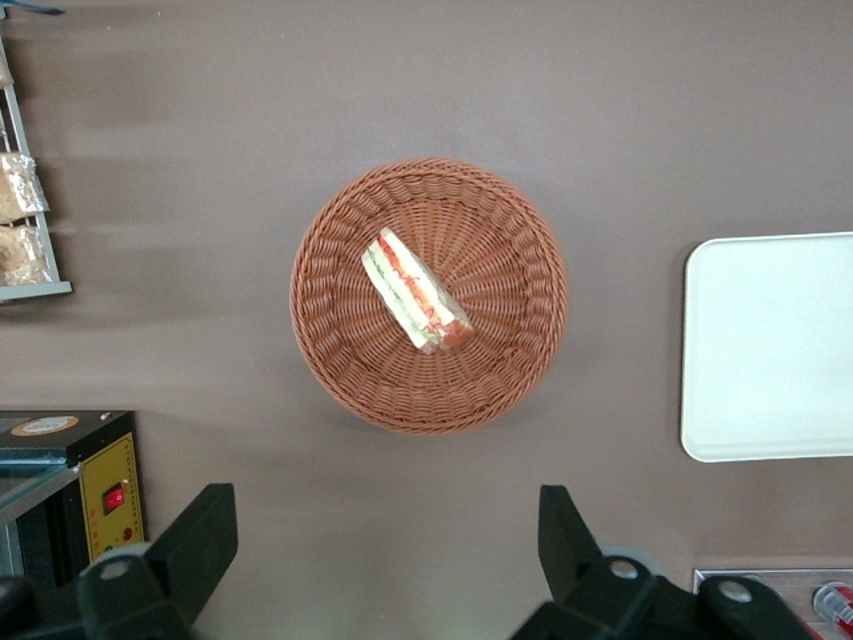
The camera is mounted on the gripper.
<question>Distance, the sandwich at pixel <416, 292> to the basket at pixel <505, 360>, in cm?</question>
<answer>Around 15.2 cm</answer>
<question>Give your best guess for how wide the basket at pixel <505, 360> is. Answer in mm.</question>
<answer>Around 292 mm</answer>
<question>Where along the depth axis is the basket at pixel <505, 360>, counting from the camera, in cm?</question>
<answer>Around 58.9 cm</answer>
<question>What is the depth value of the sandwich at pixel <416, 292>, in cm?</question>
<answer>Around 49.8 cm</answer>
